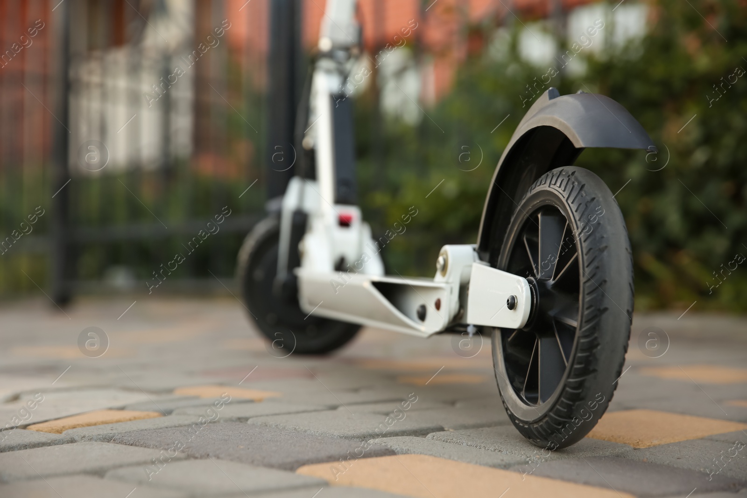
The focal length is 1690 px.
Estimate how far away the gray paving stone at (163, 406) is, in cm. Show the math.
Edges: (125, 409), (211, 399)
Real size ≈ 8.8 cm
Size in pixels = √((211 - 125)² + (409 - 399)²) = 87 px
Depth = focal length × real size / size in pixels = 1690 × 8.8 / 87 = 170.9 cm
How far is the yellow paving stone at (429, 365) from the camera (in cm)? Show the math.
Edges: (357, 365), (491, 365)
Real size ≈ 16.6 cm
Size in pixels = 491 - 357 = 134 px
Depth = focal length × real size / size in pixels = 1690 × 16.6 / 134 = 209.4 cm
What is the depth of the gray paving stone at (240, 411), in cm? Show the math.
Edges: (172, 414), (317, 405)
Real size ≈ 14.5 cm
Size in pixels = √((317 - 172)² + (414 - 405)²) = 145 px
Depth = focal length × real size / size in pixels = 1690 × 14.5 / 145 = 169.0 cm
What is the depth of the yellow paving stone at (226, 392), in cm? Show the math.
Edges: (175, 389), (278, 395)
Real size ≈ 11.1 cm
Size in pixels = √((278 - 175)² + (395 - 389)²) = 103 px
Depth = focal length × real size / size in pixels = 1690 × 11.1 / 103 = 182.1 cm
